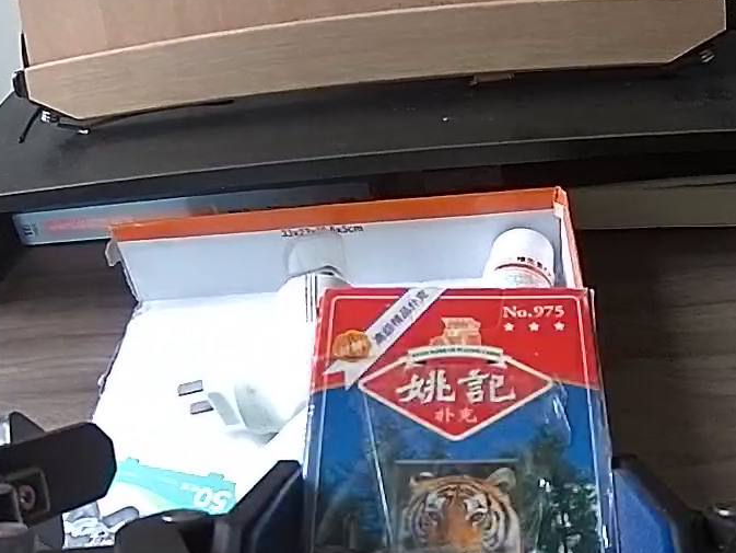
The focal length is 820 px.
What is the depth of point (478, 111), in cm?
38.3
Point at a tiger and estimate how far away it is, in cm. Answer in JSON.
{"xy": [460, 548], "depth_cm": 12.4}
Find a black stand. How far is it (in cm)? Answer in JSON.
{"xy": [728, 107], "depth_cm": 36.8}
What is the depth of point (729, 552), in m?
0.082
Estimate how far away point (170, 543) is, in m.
0.088
